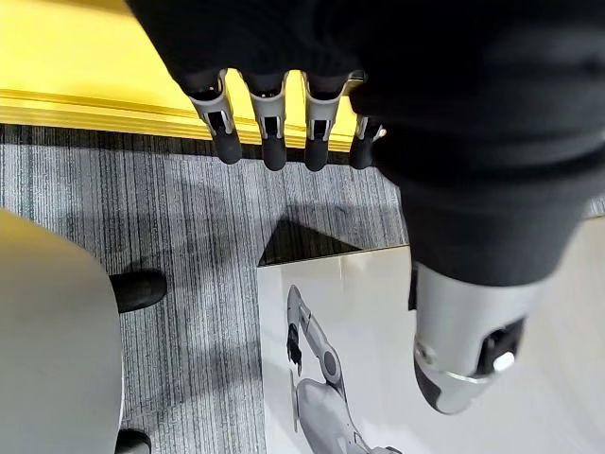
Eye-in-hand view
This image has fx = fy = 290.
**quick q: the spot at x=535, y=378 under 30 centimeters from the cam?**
Yes.

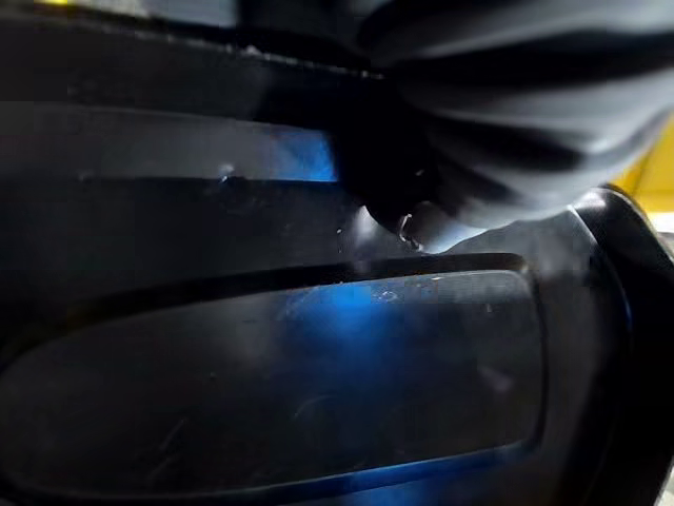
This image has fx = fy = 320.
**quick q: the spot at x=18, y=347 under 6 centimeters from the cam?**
No.

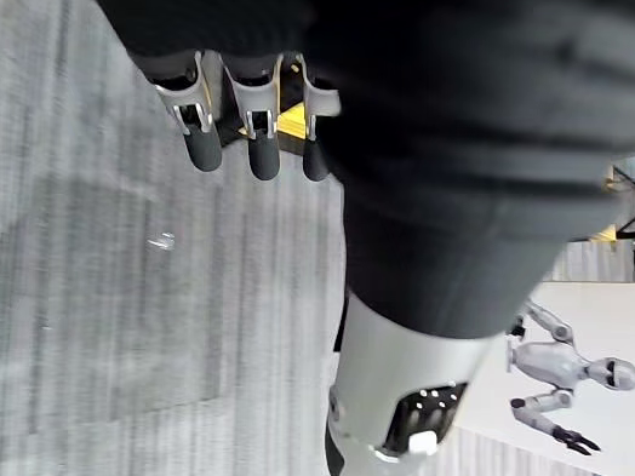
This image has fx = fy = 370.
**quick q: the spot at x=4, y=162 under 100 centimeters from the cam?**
Yes.

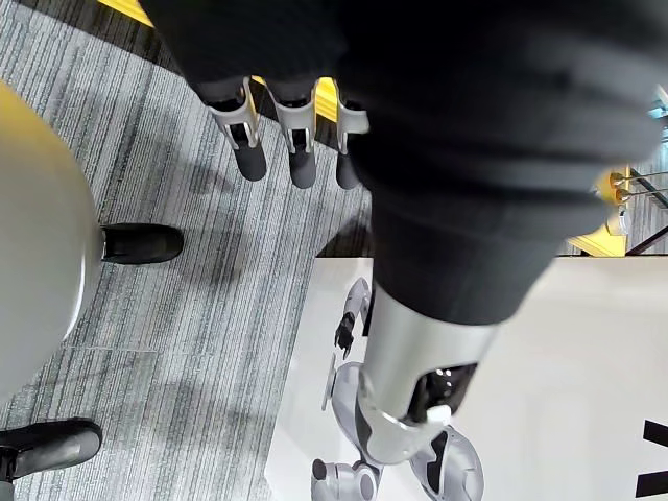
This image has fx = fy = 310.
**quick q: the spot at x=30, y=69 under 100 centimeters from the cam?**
Yes.

